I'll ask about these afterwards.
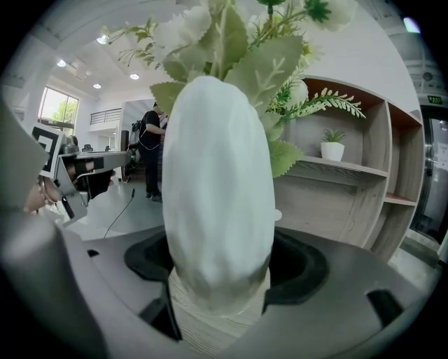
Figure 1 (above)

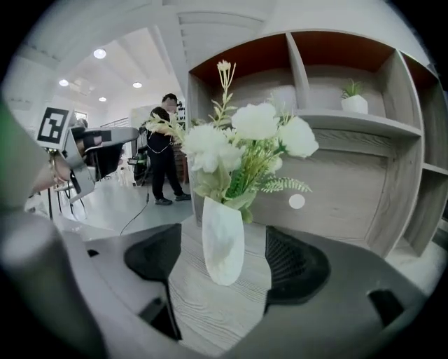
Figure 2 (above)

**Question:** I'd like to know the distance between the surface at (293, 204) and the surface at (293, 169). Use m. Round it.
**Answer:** 0.11 metres.

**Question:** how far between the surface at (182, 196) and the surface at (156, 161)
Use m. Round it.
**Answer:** 0.68 metres.

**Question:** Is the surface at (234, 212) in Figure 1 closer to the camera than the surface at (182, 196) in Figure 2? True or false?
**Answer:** True.

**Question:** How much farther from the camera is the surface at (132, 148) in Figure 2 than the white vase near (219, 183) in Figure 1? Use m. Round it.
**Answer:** 2.14 metres.

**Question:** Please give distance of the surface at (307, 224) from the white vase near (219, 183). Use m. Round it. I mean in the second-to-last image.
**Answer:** 0.45 metres.

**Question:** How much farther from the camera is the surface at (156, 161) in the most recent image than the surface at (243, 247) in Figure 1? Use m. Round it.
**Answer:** 1.11 metres.

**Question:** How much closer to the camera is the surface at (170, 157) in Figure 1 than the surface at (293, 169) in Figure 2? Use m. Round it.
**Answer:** 0.22 metres.

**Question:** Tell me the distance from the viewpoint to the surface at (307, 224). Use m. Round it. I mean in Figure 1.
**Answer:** 0.32 metres.

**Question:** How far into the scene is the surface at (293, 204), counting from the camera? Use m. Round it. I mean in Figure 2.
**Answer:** 0.30 metres.

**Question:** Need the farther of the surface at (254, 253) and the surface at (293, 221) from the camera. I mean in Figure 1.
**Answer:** The surface at (293, 221).

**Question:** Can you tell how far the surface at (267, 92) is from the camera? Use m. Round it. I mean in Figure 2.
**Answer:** 0.27 metres.

